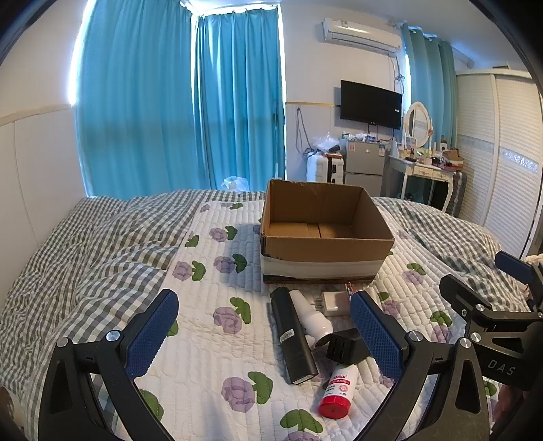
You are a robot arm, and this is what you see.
What's the camera depth reading for the surface at <286, 64>? Use a full sentence.
=> The depth of the surface at <286, 64> is 1.62 m.
Distance of the surface at <346, 363> relative to the surface at <253, 137>? Use a full sentence.
=> The straight-line distance between the surface at <253, 137> and the surface at <346, 363> is 2.20 m.
In this picture, how far from the camera is the surface at <358, 133>? Use a full sentence.
=> Measured from the camera, the surface at <358, 133> is 1.86 m away.
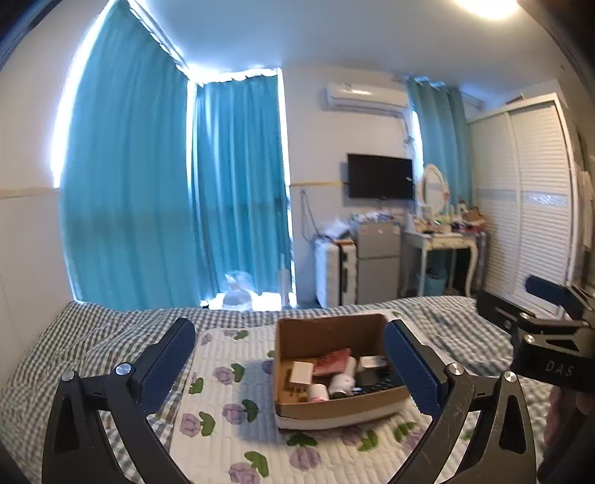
What's the camera depth reading for the surface at <289, 151>? Use a full sentence.
=> The depth of the surface at <289, 151> is 2.03 m.
Distance of the surface at <373, 222> relative to the surface at <372, 218>? Use a full sentence.
=> The straight-line distance between the surface at <372, 218> and the surface at <373, 222> is 0.08 m.
In this picture, how far from the camera is the surface at <219, 126>? Use a full sentence.
=> Measured from the camera, the surface at <219, 126> is 2.00 m away.
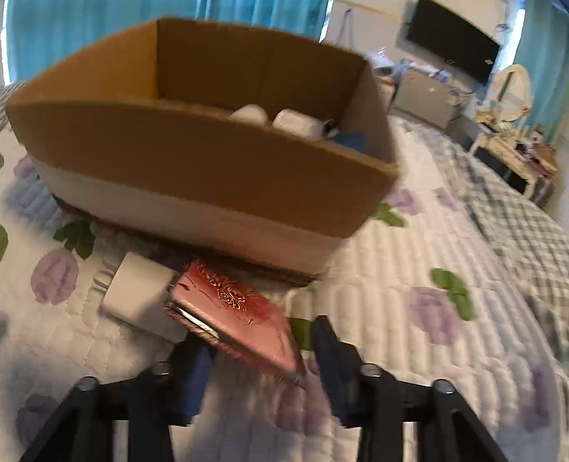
What's the camera depth reading for the surface at <330, 211>? Use a full sentence.
=> The depth of the surface at <330, 211> is 0.10 m.
Distance of the surface at <89, 251> relative to the surface at <156, 223>? Use a full sentence.
=> The straight-line distance between the surface at <156, 223> and the surface at <89, 251> is 0.07 m.
In this picture, how far from the camera is the surface at <89, 251>? Use a full sentence.
=> Measured from the camera, the surface at <89, 251> is 0.14 m away.
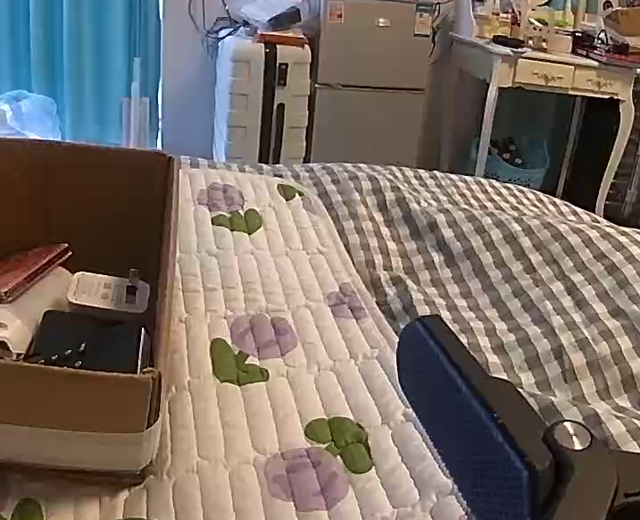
What's the camera depth reading for the surface at <23, 353>? Use a full sentence.
=> The depth of the surface at <23, 353> is 0.29 m.
Distance of the surface at <23, 353> relative to the surface at <544, 45>? Use a full sentence.
=> The straight-line distance between the surface at <544, 45> and the surface at <23, 353> is 2.05 m.
In this picture, how far from the camera is the surface at <594, 184>? Use a full sentence.
=> Measured from the camera, the surface at <594, 184> is 2.20 m away.
